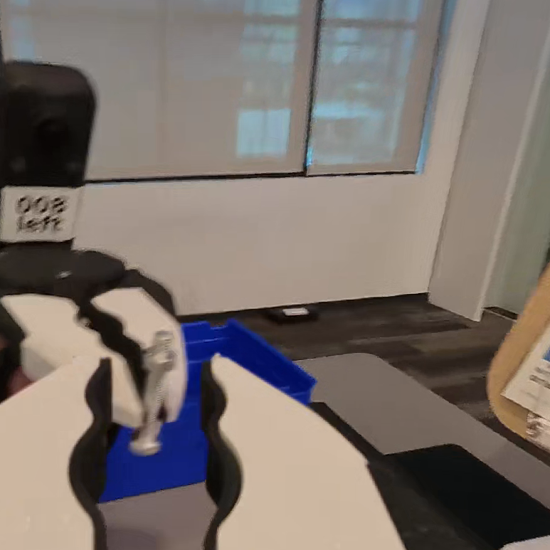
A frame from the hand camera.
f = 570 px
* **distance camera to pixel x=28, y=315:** 0.2 m
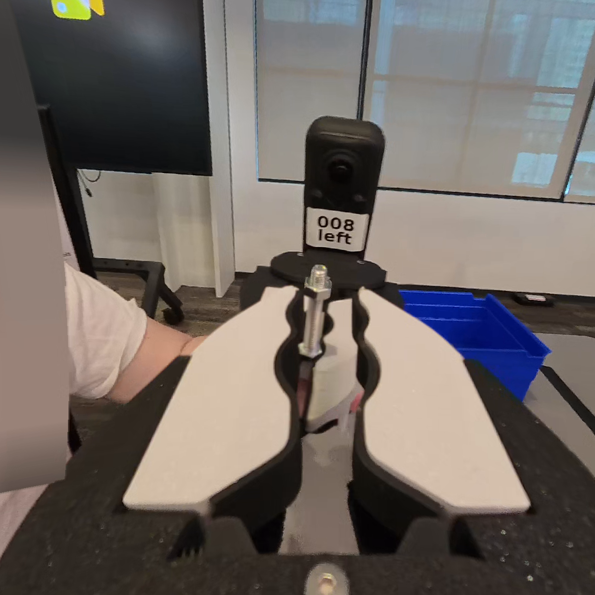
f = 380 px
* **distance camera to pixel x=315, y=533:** 0.4 m
